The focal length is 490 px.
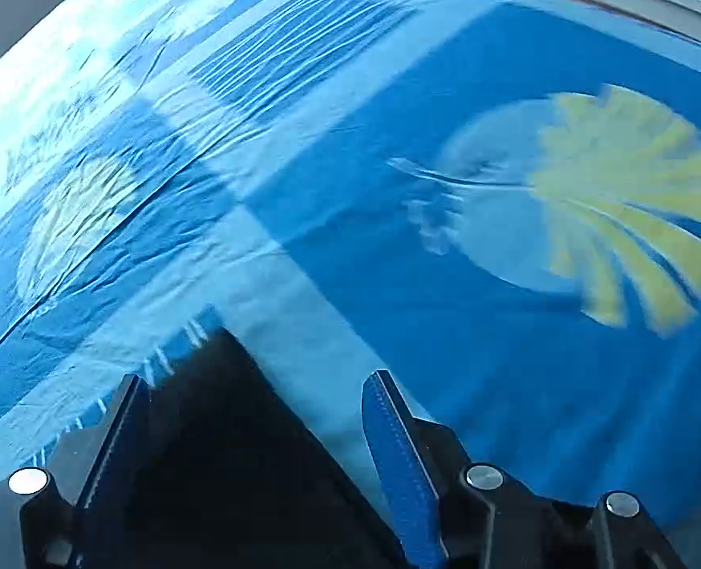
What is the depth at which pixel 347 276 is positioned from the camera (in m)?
0.214

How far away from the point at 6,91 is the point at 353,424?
0.980 meters

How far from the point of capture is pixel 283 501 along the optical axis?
0.164 m

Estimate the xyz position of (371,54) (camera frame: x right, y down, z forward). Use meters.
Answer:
(0.019, -0.154, 0.307)

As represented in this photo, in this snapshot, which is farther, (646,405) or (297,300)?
(297,300)

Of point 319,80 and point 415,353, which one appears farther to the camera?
point 319,80

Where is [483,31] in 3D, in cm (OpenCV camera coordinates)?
(9.2, -16.0, 28.1)

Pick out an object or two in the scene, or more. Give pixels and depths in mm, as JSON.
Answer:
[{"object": "pants", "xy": [237, 525], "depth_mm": 162}]

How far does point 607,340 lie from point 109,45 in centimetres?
69.8

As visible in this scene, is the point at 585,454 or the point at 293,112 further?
the point at 293,112

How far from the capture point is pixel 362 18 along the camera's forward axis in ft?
1.118

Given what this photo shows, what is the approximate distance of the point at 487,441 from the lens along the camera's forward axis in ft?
0.516

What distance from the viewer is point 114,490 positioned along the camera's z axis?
81mm

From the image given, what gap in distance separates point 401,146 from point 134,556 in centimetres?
22.9

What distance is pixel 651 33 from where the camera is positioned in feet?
0.757

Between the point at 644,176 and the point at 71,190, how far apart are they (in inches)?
15.86

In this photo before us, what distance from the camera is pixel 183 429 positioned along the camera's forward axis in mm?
193

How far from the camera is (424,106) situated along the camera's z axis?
259 mm
